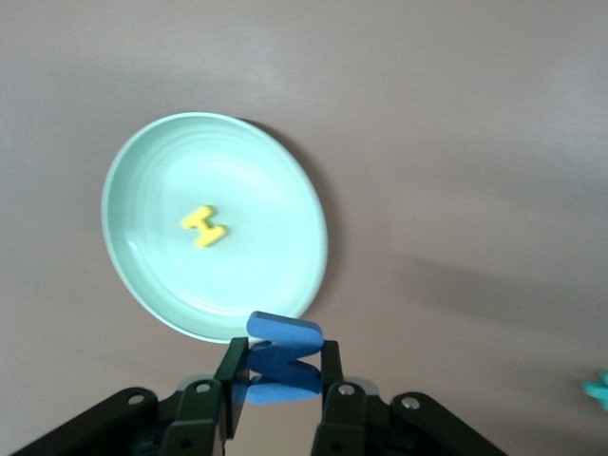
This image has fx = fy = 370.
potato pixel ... no potato in this image
camera proximity the surface at (506,369) vs the surface at (61,259) ... the surface at (506,369)
mint plate pixel ... (153,171)
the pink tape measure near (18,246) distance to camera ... pink tape measure not visible
